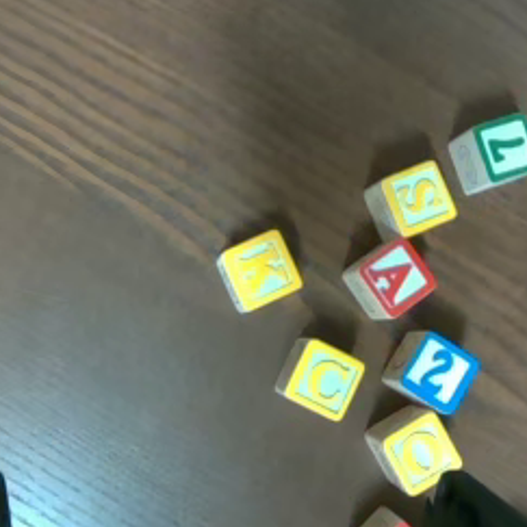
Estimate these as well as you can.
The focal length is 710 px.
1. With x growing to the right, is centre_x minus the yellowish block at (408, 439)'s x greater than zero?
No.
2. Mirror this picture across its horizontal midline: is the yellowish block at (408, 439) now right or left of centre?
Right.
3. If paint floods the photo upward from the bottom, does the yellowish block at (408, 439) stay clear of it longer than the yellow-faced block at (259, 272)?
No.
